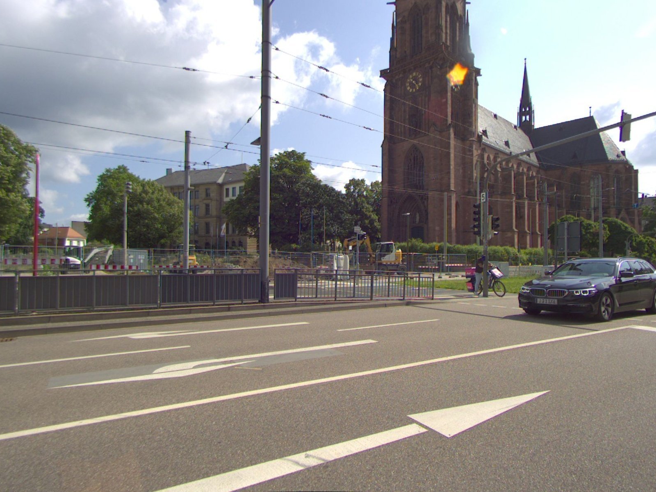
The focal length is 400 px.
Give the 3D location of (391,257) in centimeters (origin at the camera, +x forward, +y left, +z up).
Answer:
(3926, -614, -108)

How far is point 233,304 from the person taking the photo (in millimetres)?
10832

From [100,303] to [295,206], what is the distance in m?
54.4

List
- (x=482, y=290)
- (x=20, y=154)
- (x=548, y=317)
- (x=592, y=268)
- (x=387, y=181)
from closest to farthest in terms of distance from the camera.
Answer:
(x=548, y=317) < (x=592, y=268) < (x=482, y=290) < (x=20, y=154) < (x=387, y=181)

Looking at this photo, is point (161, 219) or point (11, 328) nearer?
point (11, 328)

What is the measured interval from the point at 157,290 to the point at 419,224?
60.4m

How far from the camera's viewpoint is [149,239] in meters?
77.6

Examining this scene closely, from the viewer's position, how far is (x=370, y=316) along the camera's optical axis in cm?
997

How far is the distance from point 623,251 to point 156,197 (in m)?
83.5

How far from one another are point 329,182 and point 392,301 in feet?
164

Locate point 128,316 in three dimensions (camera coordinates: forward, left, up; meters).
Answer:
(9.27, 4.64, -1.58)

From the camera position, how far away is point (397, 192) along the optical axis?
220 feet

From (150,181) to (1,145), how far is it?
26677 millimetres

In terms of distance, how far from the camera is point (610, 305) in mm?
9766

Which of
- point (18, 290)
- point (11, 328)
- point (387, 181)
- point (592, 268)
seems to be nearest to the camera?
point (11, 328)

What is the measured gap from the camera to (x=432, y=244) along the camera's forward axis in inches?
1893

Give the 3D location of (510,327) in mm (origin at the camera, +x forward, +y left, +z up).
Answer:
(8136, -3639, -1562)

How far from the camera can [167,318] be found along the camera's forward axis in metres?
9.44

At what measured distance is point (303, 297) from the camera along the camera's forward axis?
12.0m

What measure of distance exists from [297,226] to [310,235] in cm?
458

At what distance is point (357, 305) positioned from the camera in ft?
40.5

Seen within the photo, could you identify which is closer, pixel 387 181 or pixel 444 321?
pixel 444 321
